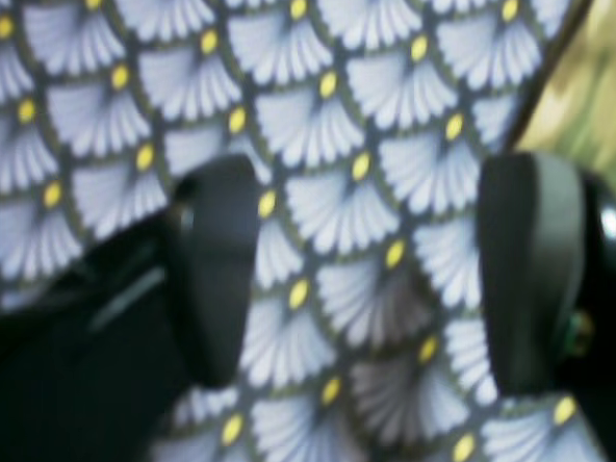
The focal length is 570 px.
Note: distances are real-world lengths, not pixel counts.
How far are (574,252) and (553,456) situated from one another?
0.08m

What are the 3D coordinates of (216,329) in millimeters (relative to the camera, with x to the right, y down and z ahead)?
(-14, 16, 95)

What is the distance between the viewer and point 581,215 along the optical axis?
0.263 ft

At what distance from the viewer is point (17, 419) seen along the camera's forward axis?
0.203 feet

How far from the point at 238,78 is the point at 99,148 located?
4.5 cm

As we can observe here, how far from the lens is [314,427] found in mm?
149

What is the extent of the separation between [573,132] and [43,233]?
15.0 cm

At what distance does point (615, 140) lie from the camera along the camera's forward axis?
14.1 cm

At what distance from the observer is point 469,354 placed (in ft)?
0.48

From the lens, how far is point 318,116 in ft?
0.54

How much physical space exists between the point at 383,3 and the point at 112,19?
3.28 inches

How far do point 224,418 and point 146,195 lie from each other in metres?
0.07

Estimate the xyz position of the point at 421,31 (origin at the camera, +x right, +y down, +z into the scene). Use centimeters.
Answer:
(3.4, -6.0, 16.6)

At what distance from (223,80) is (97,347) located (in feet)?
0.38

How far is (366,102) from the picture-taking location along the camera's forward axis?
0.16 m

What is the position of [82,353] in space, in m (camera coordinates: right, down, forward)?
(-0.027, 0.015, 0.072)

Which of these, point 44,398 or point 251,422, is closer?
point 44,398

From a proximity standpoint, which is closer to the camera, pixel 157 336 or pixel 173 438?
pixel 157 336

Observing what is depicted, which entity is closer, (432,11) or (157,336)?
(157,336)

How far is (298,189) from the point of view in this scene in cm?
16.2

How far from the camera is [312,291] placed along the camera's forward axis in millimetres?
155
